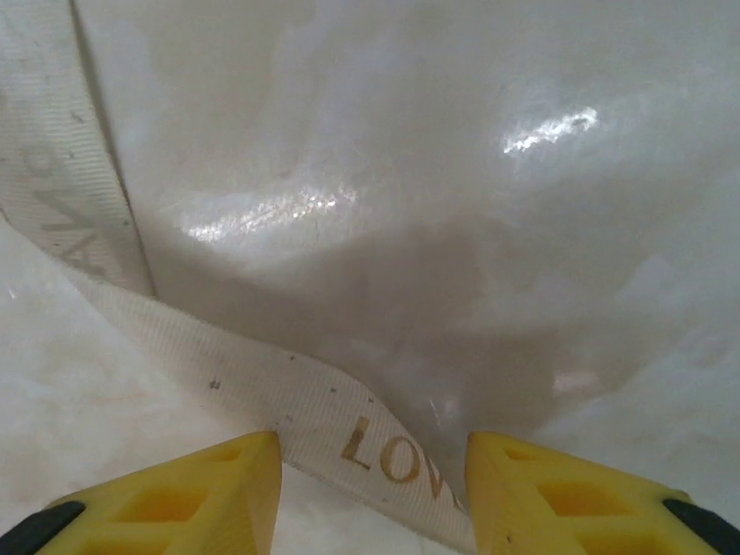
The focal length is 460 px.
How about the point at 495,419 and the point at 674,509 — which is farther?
the point at 495,419

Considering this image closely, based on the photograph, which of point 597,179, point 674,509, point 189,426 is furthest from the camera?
point 189,426

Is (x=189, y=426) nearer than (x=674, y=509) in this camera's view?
No

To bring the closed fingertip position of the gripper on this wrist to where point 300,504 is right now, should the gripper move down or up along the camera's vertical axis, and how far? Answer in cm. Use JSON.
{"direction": "down", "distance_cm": 2.1}

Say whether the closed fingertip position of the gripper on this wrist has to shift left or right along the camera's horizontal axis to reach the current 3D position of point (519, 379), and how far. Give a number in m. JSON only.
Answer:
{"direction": "right", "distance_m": 0.031}

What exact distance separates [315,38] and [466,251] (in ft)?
0.156

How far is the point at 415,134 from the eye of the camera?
0.083 metres

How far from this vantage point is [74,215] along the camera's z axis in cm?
9.5

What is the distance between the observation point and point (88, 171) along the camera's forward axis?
9.2cm

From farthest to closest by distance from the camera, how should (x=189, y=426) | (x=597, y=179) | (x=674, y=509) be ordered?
(x=189, y=426), (x=597, y=179), (x=674, y=509)

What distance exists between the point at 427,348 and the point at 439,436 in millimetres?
23

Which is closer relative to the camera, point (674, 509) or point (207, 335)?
point (674, 509)

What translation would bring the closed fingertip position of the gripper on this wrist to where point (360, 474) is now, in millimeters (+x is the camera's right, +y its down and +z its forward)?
(-3, 7, 6)

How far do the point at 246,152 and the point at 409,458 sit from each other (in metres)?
0.072

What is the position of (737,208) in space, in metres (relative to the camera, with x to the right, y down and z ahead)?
(0.066, -0.013, 0.081)

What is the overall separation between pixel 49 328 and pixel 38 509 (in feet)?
0.193

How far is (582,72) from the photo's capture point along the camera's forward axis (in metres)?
0.077

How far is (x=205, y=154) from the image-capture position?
0.088m

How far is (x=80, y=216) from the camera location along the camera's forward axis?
0.312ft

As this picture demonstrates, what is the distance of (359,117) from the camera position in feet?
0.272

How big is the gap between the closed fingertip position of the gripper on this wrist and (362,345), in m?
0.022

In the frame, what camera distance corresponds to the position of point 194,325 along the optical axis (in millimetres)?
96

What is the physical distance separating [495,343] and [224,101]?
0.234ft

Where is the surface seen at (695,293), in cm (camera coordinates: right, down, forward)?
(6.3, 0.2, 8.7)

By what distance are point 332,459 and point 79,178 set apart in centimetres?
7.9

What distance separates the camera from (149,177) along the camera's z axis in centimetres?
9.1

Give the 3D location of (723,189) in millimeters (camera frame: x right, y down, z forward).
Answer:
(63, -17, 80)
